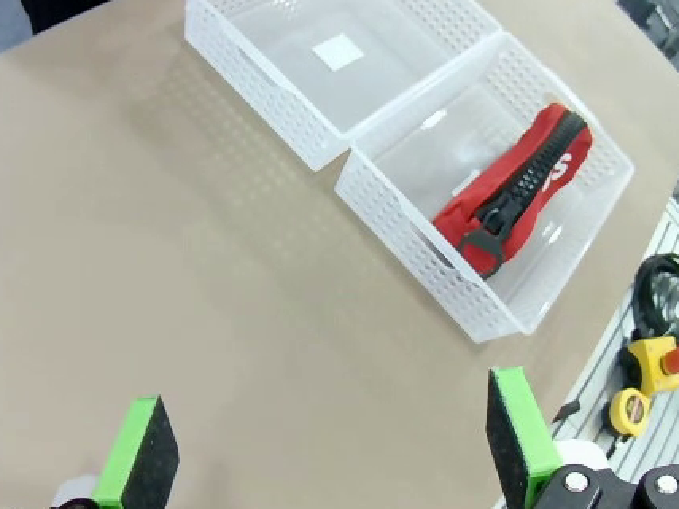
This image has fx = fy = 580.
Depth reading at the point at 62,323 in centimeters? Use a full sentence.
Relative to the camera, the point at 62,323 sits at a depth of 38.9 cm.
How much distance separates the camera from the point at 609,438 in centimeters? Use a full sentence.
In camera coordinates, the point at 609,438 has a depth of 69.0 cm.
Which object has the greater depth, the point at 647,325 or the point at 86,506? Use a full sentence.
Checking the point at 647,325 against the point at 86,506, the farther from the camera turns out to be the point at 647,325.
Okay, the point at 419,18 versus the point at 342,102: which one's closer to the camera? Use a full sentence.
Measured from the camera, the closer of the point at 419,18 and the point at 342,102 is the point at 342,102.
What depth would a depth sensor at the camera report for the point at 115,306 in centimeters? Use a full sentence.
Measured from the camera, the point at 115,306 is 40.9 cm away.
